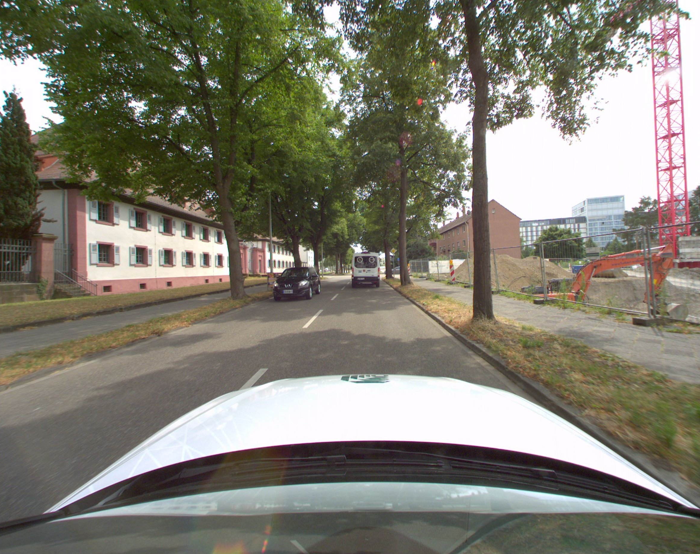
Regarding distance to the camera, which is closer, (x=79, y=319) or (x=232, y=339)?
(x=232, y=339)

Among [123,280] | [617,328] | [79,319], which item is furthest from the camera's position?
[123,280]

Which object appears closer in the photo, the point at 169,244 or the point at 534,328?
the point at 534,328

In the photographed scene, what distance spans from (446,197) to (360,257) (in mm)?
6704

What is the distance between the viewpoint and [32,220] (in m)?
16.5

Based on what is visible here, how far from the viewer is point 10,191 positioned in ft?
50.5

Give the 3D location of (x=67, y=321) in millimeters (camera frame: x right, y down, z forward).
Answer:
(-8605, 1320, 9270)

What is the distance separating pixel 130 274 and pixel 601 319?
92.5ft

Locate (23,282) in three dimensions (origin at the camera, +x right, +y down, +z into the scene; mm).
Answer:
(-17564, 270, 16386)

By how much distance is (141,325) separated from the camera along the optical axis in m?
8.25

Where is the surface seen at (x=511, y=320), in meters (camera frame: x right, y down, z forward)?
(3.70, 0.97, 6.54)

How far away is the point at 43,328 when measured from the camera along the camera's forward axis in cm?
813

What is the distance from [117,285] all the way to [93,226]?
4.34 m

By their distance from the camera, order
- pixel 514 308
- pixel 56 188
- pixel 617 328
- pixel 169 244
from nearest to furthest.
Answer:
pixel 617 328
pixel 514 308
pixel 56 188
pixel 169 244

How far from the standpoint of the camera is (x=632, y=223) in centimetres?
6948

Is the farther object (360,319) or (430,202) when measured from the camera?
(430,202)

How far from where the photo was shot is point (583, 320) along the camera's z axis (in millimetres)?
6385

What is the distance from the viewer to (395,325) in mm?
7402

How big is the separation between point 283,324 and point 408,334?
3471 mm

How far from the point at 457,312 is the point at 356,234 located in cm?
5274

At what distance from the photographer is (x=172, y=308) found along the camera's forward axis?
1155 cm

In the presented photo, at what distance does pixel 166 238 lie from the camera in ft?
89.4

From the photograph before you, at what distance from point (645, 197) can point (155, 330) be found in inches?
3986
